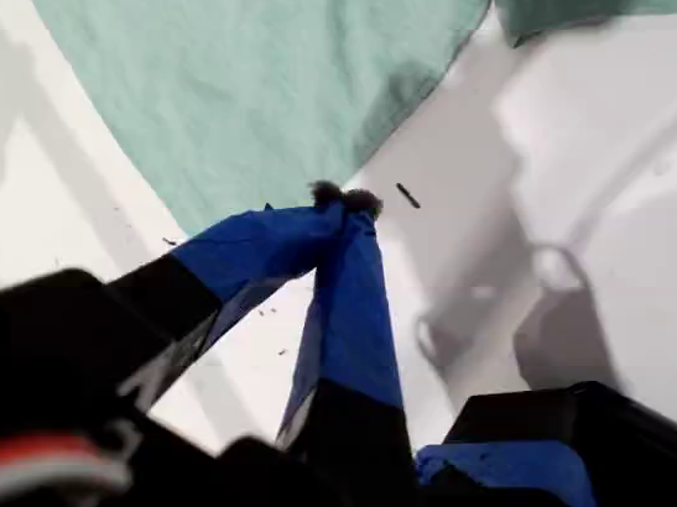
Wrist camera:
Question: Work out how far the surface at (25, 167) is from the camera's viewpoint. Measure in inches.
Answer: 15.5

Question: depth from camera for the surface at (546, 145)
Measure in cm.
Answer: 26.0

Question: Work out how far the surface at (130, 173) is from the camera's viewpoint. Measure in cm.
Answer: 35.7

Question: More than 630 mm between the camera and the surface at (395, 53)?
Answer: no

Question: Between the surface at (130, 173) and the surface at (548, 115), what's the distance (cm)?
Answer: 23.4

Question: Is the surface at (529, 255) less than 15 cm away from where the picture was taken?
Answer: no

